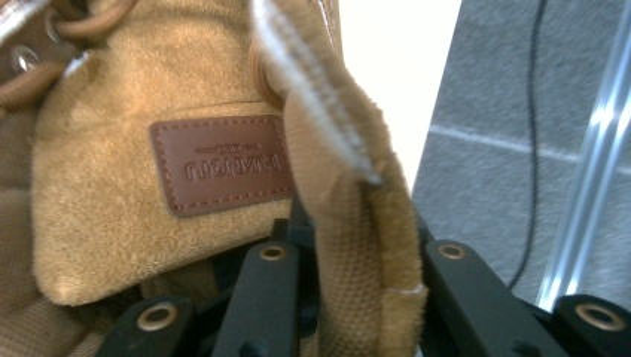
> Please report the distance between the lens and the surface at (597, 210). In cm, please. Roughly is fine. Reply in plain English.
Around 79 cm.
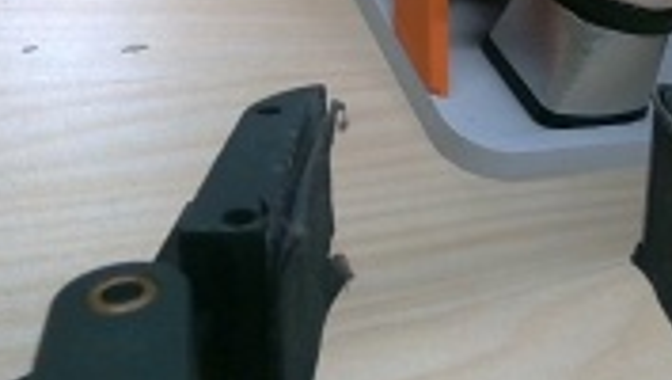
> Please report the distance between the lens and the surface at (613, 279). In cm, please. Roughly is fine. Reply in plain English.
Around 25 cm.
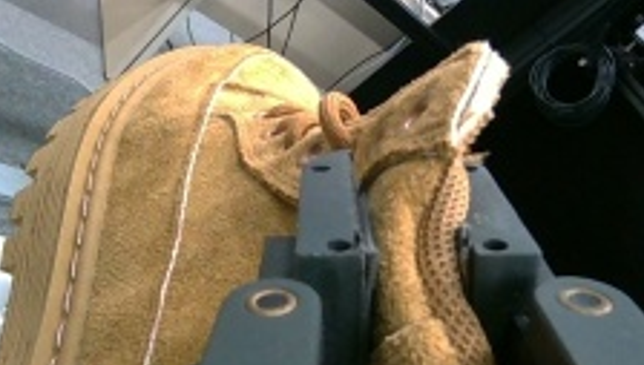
> Please report the distance between the lens and the surface at (432, 300). In cm, please. Roughly is fine. Reply in plain English.
Around 8 cm.
